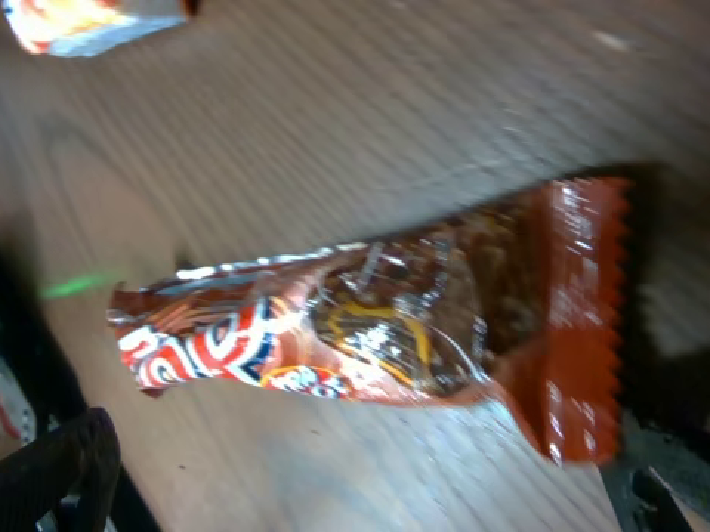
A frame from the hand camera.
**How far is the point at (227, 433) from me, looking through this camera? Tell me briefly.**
It's roughly 0.200 m from the lens.

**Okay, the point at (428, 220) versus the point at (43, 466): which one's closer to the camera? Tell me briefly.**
The point at (43, 466).

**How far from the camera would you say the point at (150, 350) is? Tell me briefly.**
0.151 m or so.

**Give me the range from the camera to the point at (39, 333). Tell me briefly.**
It's about 0.349 m away.

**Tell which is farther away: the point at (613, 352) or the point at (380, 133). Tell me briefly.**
It would be the point at (380, 133).

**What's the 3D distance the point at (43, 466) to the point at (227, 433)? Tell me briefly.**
Roughly 0.135 m.

